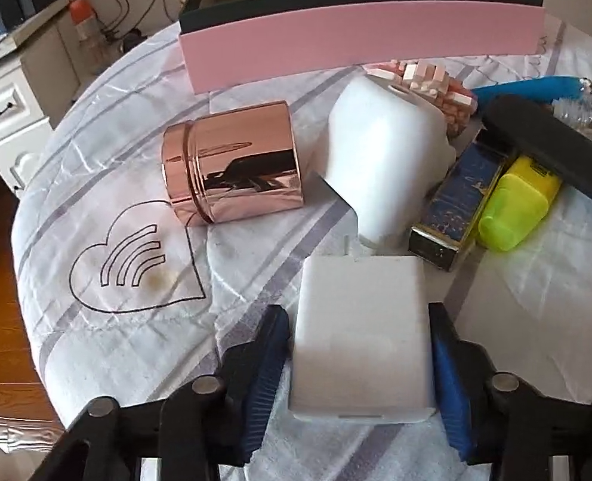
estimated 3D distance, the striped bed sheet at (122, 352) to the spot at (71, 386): 3.0 cm
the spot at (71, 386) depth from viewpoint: 12.0 cm
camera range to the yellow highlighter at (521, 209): 12.7 cm
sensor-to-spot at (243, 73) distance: 22.8 cm
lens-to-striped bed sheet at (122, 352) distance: 12.4 cm
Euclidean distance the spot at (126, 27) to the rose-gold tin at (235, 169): 136.3 cm
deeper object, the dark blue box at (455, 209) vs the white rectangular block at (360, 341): The dark blue box
